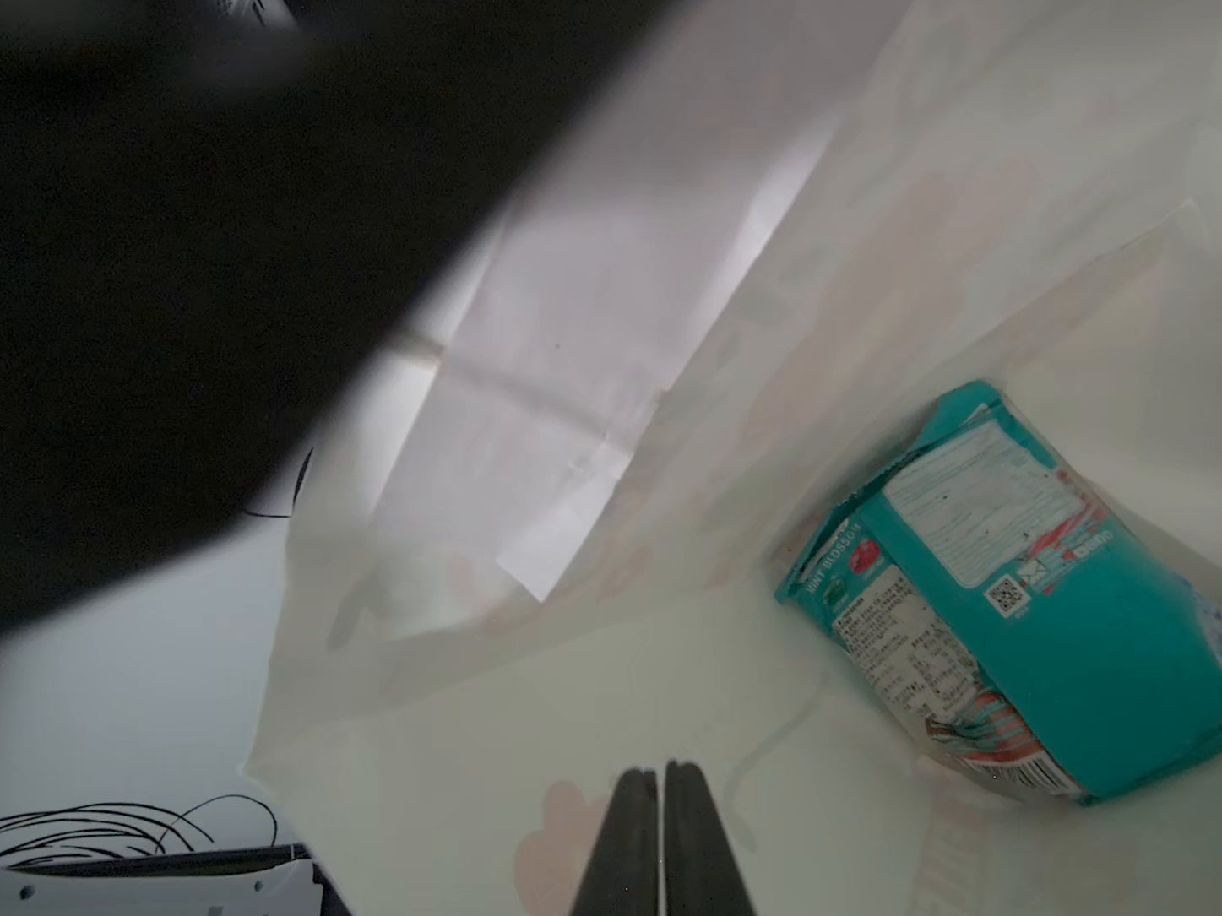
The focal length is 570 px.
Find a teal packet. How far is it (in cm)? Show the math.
Pixel: (1056, 663)
Edges: (936, 756), (1129, 531)
Apparent size = sqrt((1129 - 936)^2 + (756 - 531)^2) = 296 px
Physical size ≈ 10.3 cm
Depth = focal length * physical size / apparent size = 570 * 10.3 / 296 = 19.8 cm
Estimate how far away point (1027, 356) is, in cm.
24.0
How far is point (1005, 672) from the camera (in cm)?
19.9
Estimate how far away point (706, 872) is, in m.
0.069
